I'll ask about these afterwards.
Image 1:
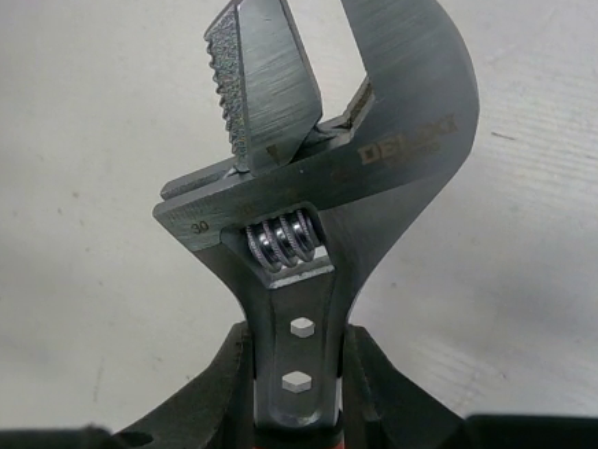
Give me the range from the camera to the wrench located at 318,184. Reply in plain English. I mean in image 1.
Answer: Roughly 10.9 centimetres.
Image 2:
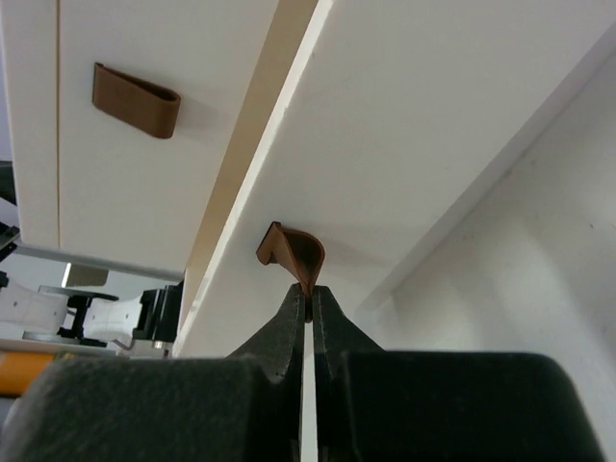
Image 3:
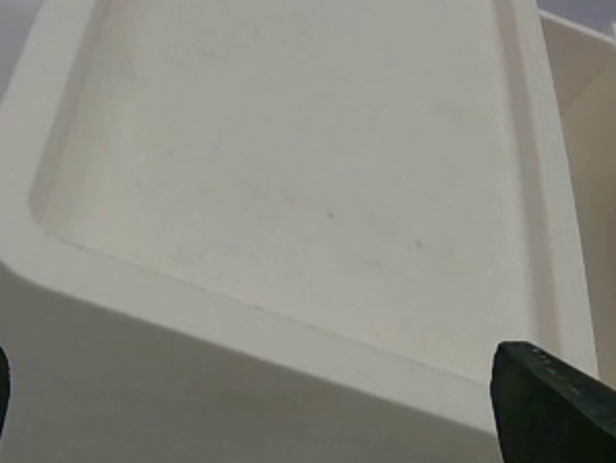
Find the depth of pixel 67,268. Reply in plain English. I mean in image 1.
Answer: Close to 32.2 centimetres.
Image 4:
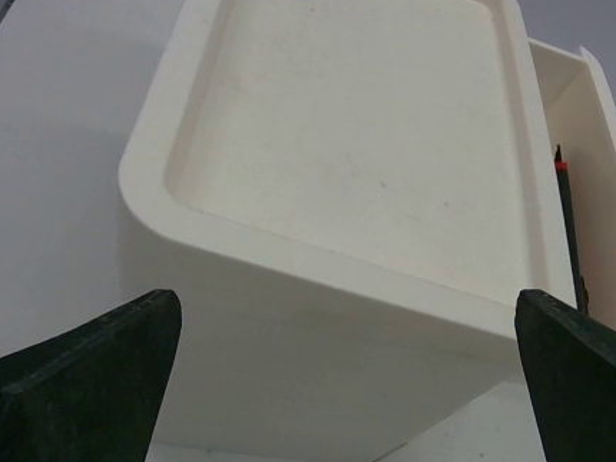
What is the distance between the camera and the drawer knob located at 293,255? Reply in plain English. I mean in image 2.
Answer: Somewhere near 15.0 centimetres.
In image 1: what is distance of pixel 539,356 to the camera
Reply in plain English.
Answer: 21.7 centimetres, roughly.
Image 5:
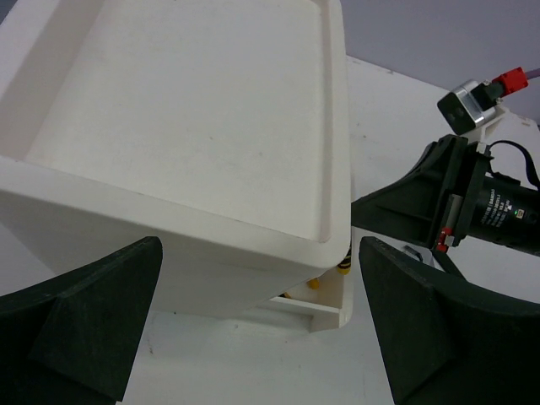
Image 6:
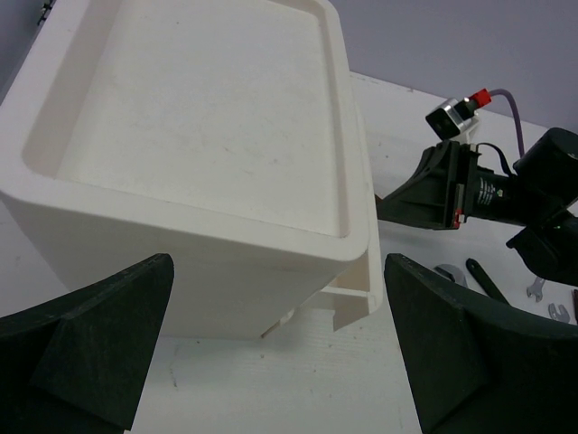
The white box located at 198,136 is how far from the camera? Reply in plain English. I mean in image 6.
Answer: The depth is 22.1 centimetres.
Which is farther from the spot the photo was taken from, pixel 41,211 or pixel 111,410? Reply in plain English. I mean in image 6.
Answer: Pixel 41,211, I'd say.
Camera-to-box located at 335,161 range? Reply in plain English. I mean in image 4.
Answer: Maybe 25.3 centimetres.
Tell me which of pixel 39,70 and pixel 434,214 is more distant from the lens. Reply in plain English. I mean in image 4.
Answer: Pixel 39,70, it's more distant.
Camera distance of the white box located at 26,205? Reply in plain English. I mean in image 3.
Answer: The camera is 18.4 centimetres from the white box located at 26,205.
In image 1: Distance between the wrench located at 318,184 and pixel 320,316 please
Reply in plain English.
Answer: Roughly 3.7 centimetres.
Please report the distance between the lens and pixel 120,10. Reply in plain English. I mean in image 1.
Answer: Close to 30.3 centimetres.
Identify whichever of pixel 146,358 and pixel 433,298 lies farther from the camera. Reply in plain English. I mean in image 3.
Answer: My answer is pixel 433,298.
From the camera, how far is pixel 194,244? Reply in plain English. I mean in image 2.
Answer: I'd say 24.7 centimetres.
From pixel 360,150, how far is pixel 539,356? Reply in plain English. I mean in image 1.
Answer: It's about 15.7 centimetres.
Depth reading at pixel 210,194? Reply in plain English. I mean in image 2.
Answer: 21.7 centimetres.
